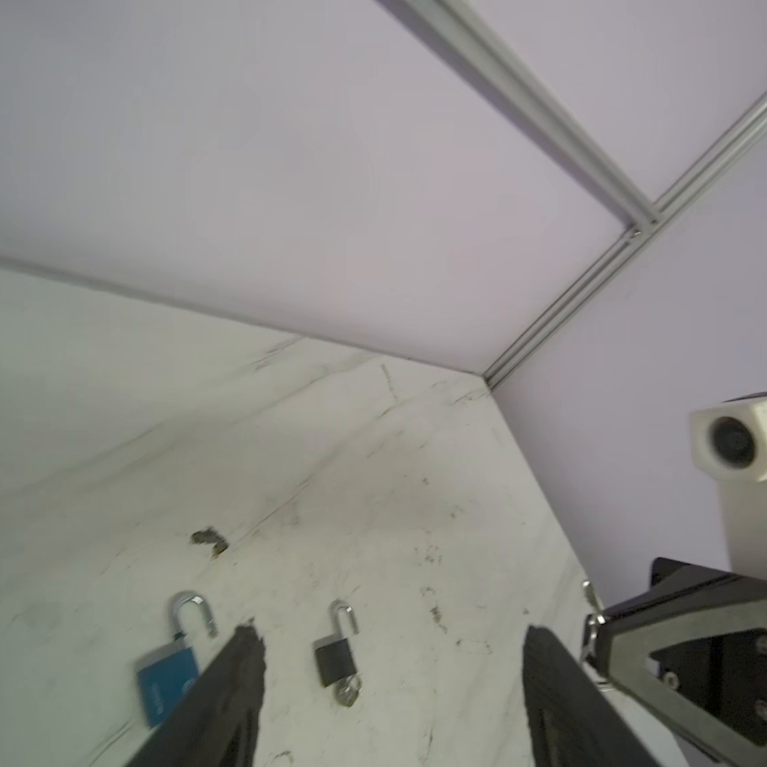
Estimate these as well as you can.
jaw tip to the padlock @ column 337, row 669 distance ... 343 millimetres.
